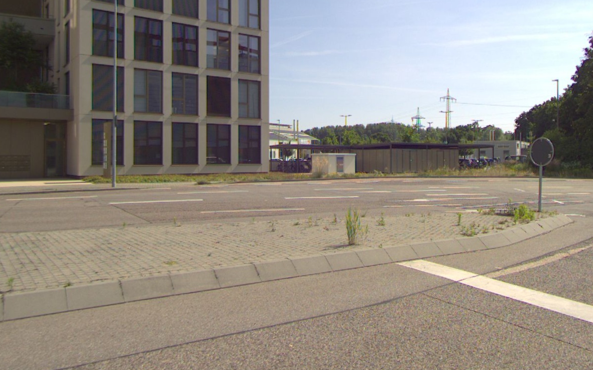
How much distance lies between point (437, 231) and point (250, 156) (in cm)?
3295

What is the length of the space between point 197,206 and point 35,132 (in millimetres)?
26616

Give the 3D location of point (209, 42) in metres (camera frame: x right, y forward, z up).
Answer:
(-6.71, 37.39, 10.60)

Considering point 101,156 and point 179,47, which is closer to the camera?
point 101,156

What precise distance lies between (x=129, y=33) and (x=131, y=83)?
3.31 m

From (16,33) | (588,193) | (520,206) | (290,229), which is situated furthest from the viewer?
(16,33)

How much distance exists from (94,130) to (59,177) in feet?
16.4

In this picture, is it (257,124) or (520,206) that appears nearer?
(520,206)

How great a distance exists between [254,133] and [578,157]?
2776cm

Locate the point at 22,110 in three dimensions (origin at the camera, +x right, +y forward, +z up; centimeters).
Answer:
(-1756, 3179, 466)

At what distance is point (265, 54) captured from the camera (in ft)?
131

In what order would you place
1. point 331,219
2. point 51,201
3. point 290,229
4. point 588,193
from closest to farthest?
point 290,229 → point 331,219 → point 51,201 → point 588,193

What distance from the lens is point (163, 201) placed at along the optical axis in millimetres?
14453

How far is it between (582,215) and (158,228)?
9.04 meters

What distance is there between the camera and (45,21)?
39042 mm

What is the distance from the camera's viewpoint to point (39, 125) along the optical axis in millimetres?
34478

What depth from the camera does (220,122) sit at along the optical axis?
3796 centimetres

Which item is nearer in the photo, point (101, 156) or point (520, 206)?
point (520, 206)

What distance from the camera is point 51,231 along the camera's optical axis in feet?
24.9

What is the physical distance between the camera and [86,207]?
1271 cm

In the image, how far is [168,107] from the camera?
3543 centimetres

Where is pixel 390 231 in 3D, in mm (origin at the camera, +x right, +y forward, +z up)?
(1456, 7621, -676)

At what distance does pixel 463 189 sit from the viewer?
19.5 m
